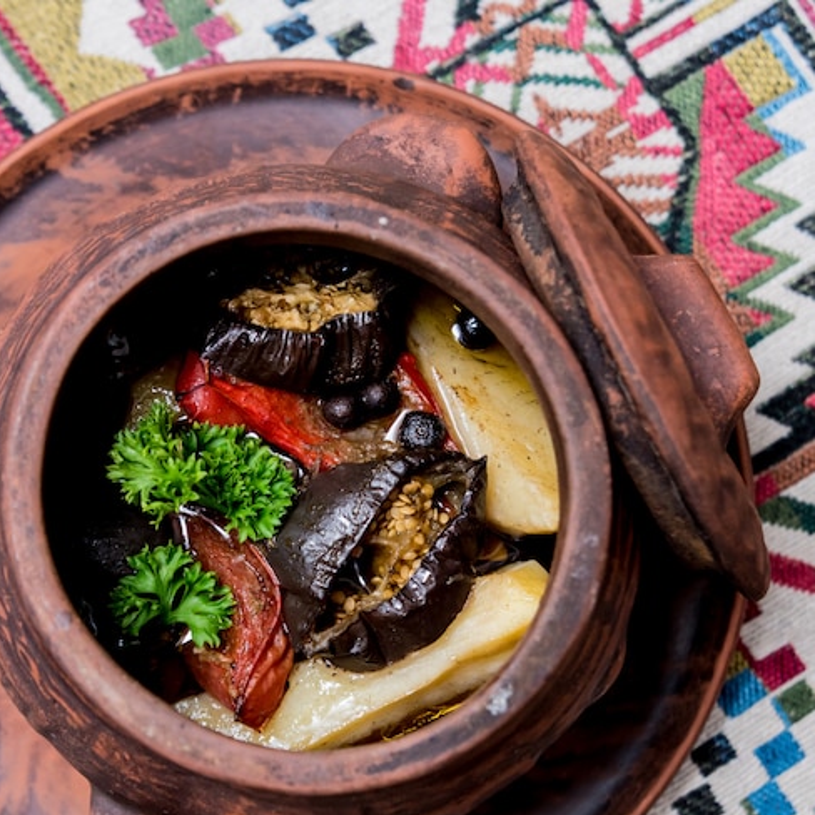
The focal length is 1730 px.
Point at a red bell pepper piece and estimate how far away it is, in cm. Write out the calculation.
Location: (288, 410)
Edges: (177, 399), (438, 413)
Span in the image = sqrt((438 - 177)**2 + (413 - 399)**2) = 261 px
True span ~ 6.1 cm
Depth = focal length * true span / span in the image = 1730 * 6.1 / 261 = 40.4 cm
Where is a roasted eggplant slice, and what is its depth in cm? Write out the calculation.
Location: (381, 555)
Edges: (294, 647), (480, 460)
Span in the image = sqrt((480 - 294)**2 + (647 - 460)**2) = 264 px
True span ~ 5.9 cm
Depth = focal length * true span / span in the image = 1730 * 5.9 / 264 = 38.7 cm
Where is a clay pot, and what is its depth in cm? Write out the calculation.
Location: (575, 642)
Edges: (80, 769), (622, 234)
Span in the image = sqrt((622 - 80)**2 + (769 - 234)**2) = 762 px
True span ~ 15.3 cm
Depth = focal length * true span / span in the image = 1730 * 15.3 / 762 = 34.7 cm
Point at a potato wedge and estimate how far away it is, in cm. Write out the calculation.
Location: (403, 682)
Edges: (219, 732), (540, 602)
Span in the image = sqrt((540 - 219)**2 + (732 - 602)**2) = 346 px
True span ~ 7.7 cm
Depth = focal length * true span / span in the image = 1730 * 7.7 / 346 = 38.5 cm
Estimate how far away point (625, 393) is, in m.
0.336
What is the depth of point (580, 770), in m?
0.441
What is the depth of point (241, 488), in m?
0.393
